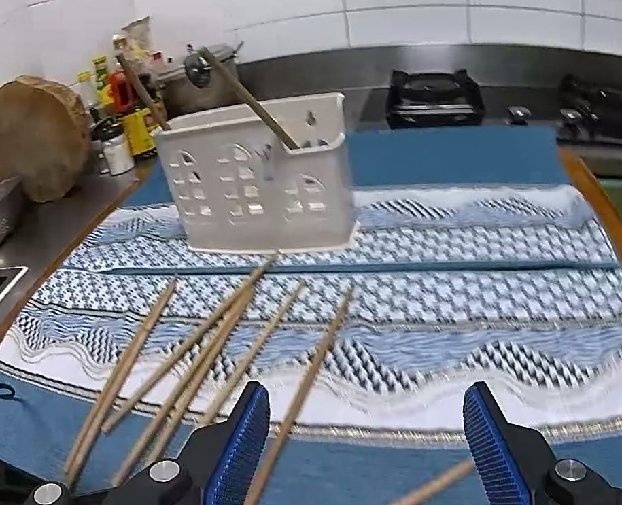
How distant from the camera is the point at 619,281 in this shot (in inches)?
11.81

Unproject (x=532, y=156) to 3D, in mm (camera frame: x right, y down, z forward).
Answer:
(301, -139, 511)

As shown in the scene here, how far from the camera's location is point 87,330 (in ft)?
1.29

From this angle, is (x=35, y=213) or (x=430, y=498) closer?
(x=430, y=498)

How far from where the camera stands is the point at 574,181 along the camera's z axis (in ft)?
1.53

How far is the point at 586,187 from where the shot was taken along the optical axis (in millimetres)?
452

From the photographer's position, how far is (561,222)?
37.9 centimetres

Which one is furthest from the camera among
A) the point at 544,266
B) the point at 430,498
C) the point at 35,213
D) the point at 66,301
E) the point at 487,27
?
the point at 487,27

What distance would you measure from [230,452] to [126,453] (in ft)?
0.79

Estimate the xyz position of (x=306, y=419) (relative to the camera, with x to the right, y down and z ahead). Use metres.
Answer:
(-0.005, 0.111, 0.266)

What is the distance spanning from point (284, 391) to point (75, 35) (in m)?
1.09

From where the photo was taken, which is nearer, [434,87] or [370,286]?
[370,286]

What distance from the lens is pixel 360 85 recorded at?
1096 millimetres

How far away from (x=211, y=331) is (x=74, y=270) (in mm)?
264

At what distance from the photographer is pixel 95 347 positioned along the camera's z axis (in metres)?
0.37

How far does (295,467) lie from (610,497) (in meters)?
0.21

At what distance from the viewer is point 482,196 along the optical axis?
460 mm

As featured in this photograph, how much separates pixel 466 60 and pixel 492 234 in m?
0.81

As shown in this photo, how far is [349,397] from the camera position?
0.27 m

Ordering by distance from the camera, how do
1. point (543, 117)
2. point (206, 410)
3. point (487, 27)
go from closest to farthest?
point (206, 410) < point (543, 117) < point (487, 27)

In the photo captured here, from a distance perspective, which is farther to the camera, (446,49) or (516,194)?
(446,49)

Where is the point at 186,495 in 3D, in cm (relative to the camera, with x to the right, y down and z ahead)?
(-2.5, 4.6, 6.8)

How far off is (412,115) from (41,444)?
2.706 feet
